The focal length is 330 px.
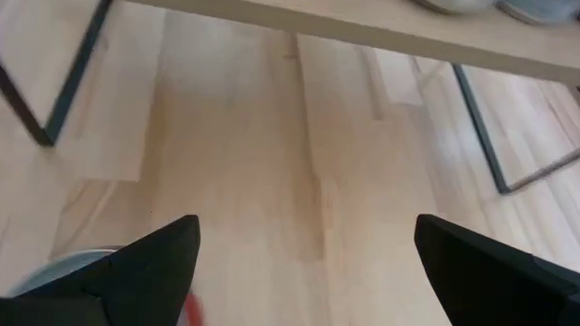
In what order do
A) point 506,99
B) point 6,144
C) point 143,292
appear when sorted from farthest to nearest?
point 506,99
point 6,144
point 143,292

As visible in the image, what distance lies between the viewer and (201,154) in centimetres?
26.7

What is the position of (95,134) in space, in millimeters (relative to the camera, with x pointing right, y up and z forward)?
(-152, 22, 251)

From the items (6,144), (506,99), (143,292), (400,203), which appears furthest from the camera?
(506,99)

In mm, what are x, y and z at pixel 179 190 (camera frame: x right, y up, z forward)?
(-84, -21, 247)

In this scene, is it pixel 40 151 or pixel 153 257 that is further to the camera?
pixel 40 151

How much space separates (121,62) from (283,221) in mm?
203

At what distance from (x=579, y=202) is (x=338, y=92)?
281 millimetres

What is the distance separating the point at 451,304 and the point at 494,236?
26.0 centimetres

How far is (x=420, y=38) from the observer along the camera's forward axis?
0.17m

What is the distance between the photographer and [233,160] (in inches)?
10.71

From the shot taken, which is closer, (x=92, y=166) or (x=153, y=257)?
(x=153, y=257)

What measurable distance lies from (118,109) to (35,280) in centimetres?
13.9

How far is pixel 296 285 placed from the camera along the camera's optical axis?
235 millimetres

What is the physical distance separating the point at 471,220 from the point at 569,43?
0.527 feet

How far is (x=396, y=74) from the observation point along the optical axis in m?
0.39

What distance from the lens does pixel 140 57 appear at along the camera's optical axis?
30.2 cm

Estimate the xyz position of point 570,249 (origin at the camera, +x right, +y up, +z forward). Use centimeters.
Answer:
(26.7, -8.3, 31.9)

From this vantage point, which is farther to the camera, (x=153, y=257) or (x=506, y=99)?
(x=506, y=99)

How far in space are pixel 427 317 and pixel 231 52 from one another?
0.29 meters

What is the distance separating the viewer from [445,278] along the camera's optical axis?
91 mm

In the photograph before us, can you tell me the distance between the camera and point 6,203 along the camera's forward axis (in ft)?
0.69

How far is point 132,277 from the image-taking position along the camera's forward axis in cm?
6.6
